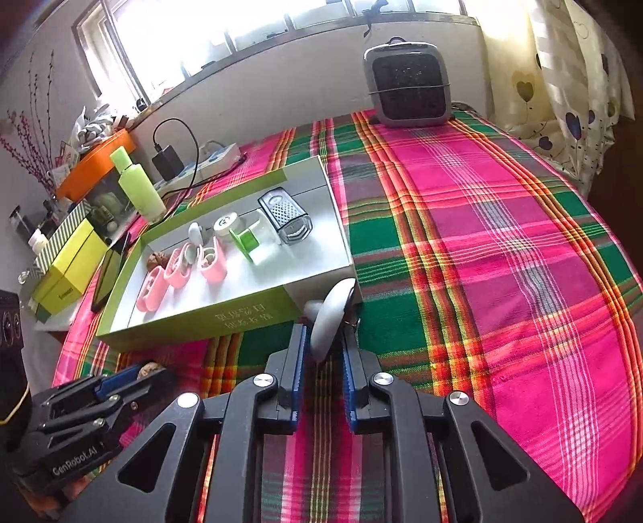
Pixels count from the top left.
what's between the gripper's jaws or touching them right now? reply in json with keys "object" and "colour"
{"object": "rounded spoon-like thing", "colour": "grey-white"}

Estimate how far from the lens the small grater seen at x=286, y=215 is. I need it in centimetres. Format: JSON
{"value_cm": 18.9}

What's the minimum gripper opening that fits around the small grater seen at x=286, y=215? I need it in centimetres. Format: JSON
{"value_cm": 2.6}

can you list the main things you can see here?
there's a green and white box with a small grater and pink pieces in it, a green bottle, a yellow box, an orange container, a dark-fronted grey device, a black charger with a cable, some dried twigs, a curtain and a window.

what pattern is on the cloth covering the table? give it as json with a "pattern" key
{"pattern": "plaid"}

